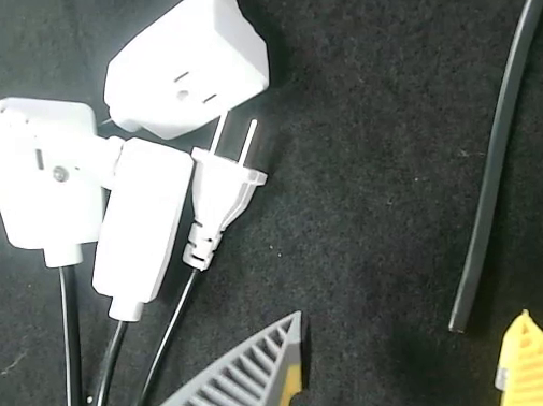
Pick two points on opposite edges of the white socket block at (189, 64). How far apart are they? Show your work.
Real size ≈ 5.7 cm
Edges: (110, 111), (253, 28)
Size in the image = √((253 − 110)² + (111 − 28)²) = 165 px
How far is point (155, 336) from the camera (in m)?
0.180
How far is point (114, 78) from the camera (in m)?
0.165
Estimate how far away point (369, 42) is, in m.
0.158
